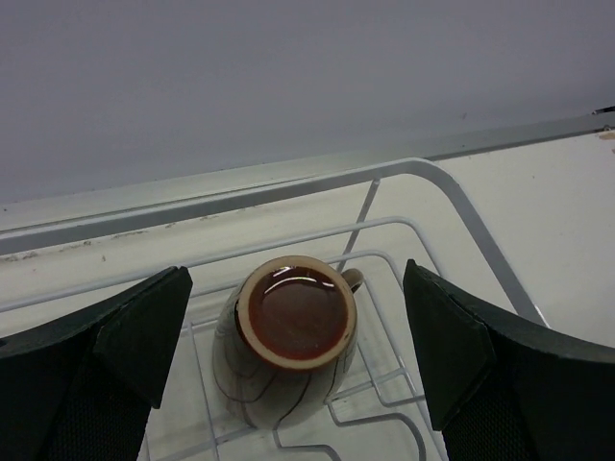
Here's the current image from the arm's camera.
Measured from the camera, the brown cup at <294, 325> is 12.8 centimetres away.
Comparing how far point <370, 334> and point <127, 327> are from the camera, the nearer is point <127, 327>.
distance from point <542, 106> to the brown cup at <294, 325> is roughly 40.2 centimetres
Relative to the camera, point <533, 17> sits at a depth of 27.8 centimetres.
